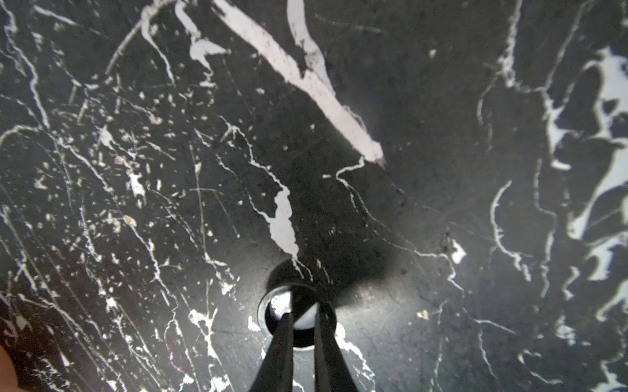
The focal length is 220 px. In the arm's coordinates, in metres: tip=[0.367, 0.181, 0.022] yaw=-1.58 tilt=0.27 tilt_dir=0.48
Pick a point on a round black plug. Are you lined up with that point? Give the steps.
Round black plug: at (271, 305)
Going straight down, the gripper lands at: (308, 311)
Error right in the picture ~ -0.018 m
Error up in the picture ~ 0.001 m
Picture right, in the arm's axes = (cos(yaw), sin(yaw)) = (cos(-1.58), sin(-1.58)) = (-0.009, -1.000)
Picture up, in the arm's axes = (-sin(yaw), cos(yaw)) = (1.000, -0.009)
Move = error right * picture right + error up * picture up = -0.018 * (-0.009, -1.000) + 0.001 * (1.000, -0.009) = (0.001, 0.018) m
Goal = tip + move = (0.367, 0.181) + (0.001, 0.018) = (0.368, 0.199) m
Distance to move = sqrt(0.001**2 + 0.018**2) = 0.018 m
Lined up (within 0.02 m)? 0.018 < 0.02, so yes
